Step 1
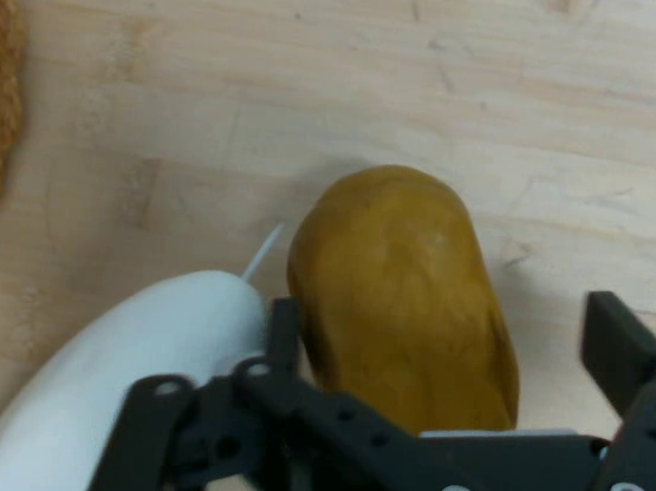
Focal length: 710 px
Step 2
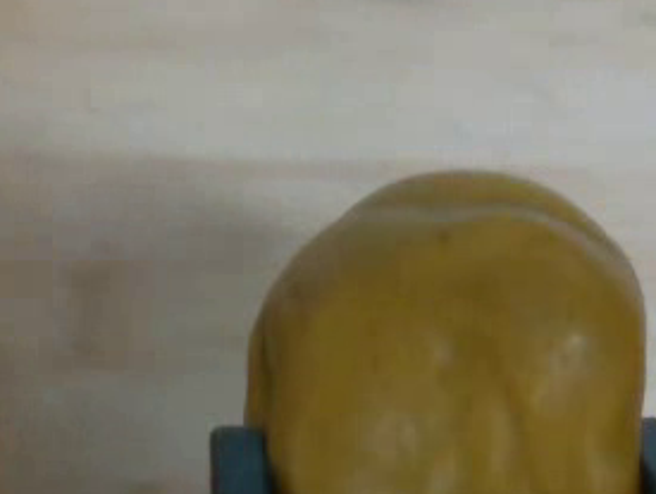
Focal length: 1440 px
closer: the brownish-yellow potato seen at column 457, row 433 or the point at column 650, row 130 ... The brownish-yellow potato seen at column 457, row 433
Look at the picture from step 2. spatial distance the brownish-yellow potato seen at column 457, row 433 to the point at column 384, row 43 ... 7.1 in
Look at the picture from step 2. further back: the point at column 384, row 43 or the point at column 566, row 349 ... The point at column 384, row 43
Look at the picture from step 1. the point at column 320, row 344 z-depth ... 7.2 in
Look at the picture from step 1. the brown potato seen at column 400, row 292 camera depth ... 7.0 in
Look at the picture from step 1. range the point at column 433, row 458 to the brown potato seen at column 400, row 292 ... 3.0 in
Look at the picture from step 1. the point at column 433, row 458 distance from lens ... 4.0 in
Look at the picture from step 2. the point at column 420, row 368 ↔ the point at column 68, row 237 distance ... 6.6 in
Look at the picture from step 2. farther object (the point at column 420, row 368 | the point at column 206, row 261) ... The point at column 206, row 261
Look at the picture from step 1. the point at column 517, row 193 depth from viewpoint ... 9.4 in
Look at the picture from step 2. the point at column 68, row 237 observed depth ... 12.7 in
